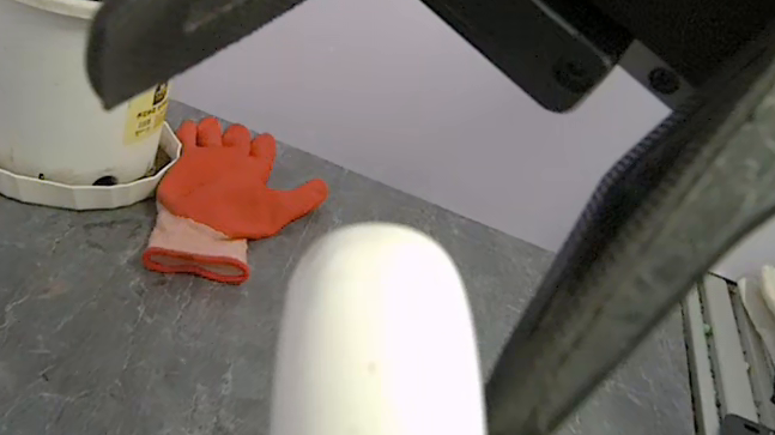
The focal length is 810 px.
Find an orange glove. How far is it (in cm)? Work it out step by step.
Pixel: (218, 200)
Edges: (161, 185), (282, 227)
Size in the image = √((282 - 161)² + (227 - 185)²) = 128 px
Physical size ≈ 9.5 cm
Distance from the camera = focal length · physical size / size in the image = 810 · 9.5 / 128 = 60.1 cm
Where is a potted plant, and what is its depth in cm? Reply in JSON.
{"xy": [50, 136], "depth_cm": 56.8}
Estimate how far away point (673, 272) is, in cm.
8.7
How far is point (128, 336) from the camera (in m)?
0.474
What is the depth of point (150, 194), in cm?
60.9
